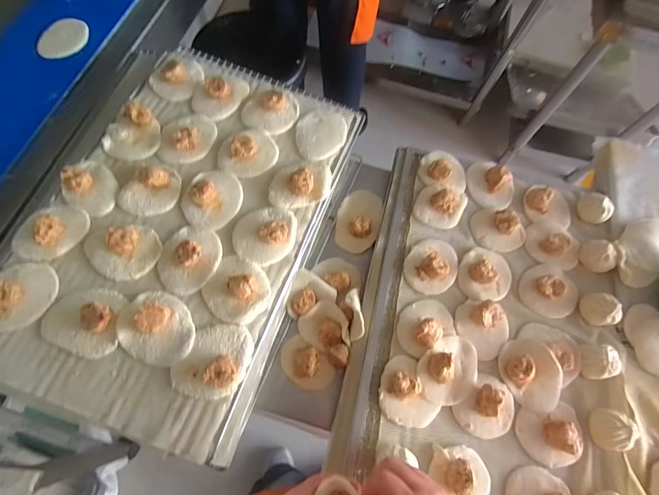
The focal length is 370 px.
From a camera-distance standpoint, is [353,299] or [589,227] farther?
[589,227]

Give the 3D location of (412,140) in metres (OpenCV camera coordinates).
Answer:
(0.438, -0.560, 1.912)

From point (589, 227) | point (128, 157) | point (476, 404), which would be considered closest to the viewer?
point (476, 404)

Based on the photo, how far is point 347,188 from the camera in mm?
727

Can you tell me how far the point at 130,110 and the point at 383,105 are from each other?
148.0cm

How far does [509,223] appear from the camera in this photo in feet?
2.11

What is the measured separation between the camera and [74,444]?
1099 millimetres

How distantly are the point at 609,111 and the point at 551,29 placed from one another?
1.704ft

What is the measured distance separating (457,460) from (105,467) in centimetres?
109.6

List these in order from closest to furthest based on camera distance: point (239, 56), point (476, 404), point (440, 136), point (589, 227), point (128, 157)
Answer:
point (476, 404)
point (128, 157)
point (589, 227)
point (239, 56)
point (440, 136)

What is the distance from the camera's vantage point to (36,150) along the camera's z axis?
0.63m

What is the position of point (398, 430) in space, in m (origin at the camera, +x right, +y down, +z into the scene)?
(0.099, 0.261, 0.528)

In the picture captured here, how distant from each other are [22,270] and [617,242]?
0.95 m

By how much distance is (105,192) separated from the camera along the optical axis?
22.24 inches

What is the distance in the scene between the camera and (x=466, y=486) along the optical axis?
1.571 feet

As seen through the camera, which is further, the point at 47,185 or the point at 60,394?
the point at 47,185

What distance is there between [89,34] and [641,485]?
1.25m

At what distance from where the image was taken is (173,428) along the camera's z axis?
0.48 meters

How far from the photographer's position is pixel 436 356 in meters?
0.55

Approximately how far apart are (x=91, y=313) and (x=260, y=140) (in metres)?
0.36

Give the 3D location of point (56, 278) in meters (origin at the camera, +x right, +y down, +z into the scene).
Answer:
(-0.391, 0.044, 0.524)

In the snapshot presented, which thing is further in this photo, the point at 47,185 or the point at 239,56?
the point at 239,56

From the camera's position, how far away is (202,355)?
49.5cm
